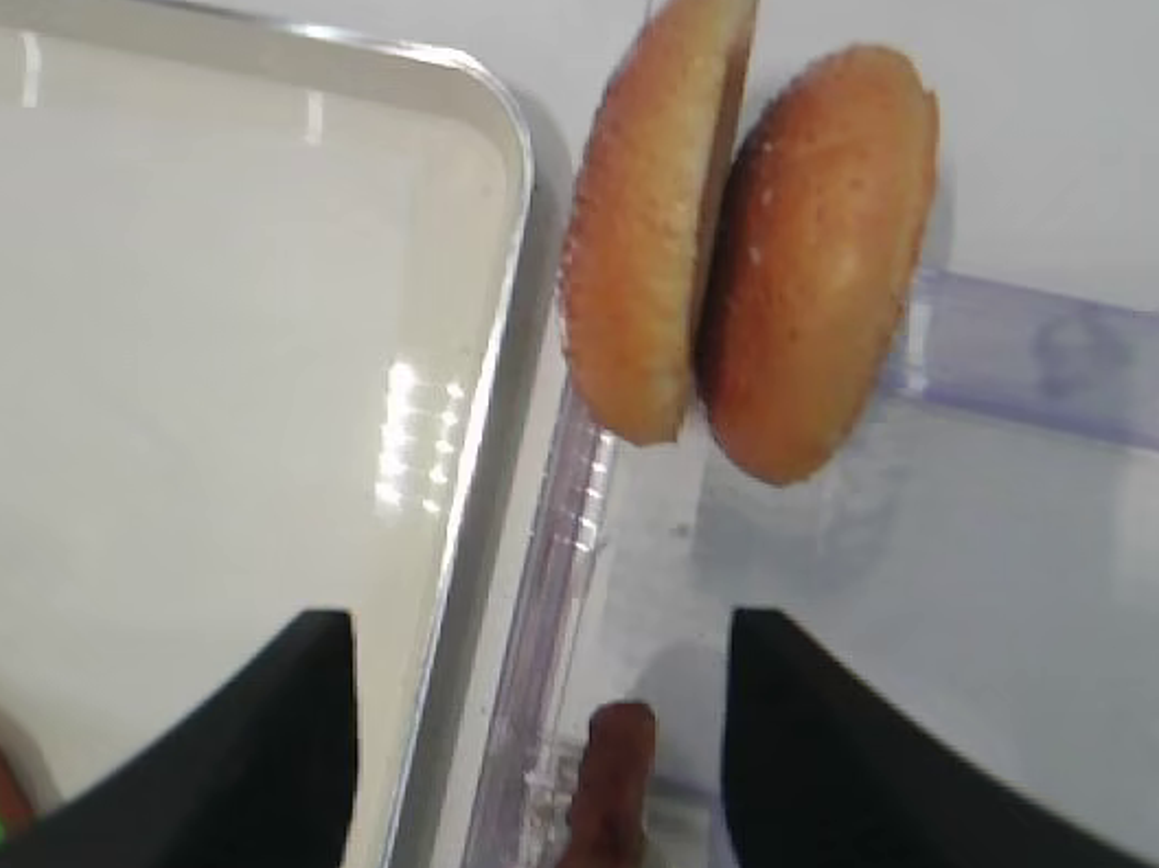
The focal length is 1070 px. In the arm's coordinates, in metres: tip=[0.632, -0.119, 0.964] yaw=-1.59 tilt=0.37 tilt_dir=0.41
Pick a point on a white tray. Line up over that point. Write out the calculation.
White tray: at (178, 261)
Where the gripper would land: (637, 526)
Offset right in the picture ≈ -0.133 m
Offset up in the picture ≈ 0.074 m
Picture right, in the arm's axes = (cos(yaw), sin(yaw)) = (cos(-1.59), sin(-1.59)) = (-0.019, -1.000)
Picture up, in the arm's axes = (-sin(yaw), cos(yaw)) = (1.000, -0.019)
Move = offset right * picture right + offset up * picture up = -0.133 * (-0.019, -1.000) + 0.074 * (1.000, -0.019) = (0.077, 0.132) m
New position = tip + move = (0.632, -0.119) + (0.077, 0.132) = (0.709, 0.013) m
Length of the move = sqrt(0.077^2 + 0.132^2) = 0.153 m
Lined up already (within 0.02 m)? 0.153 >= 0.02, so no
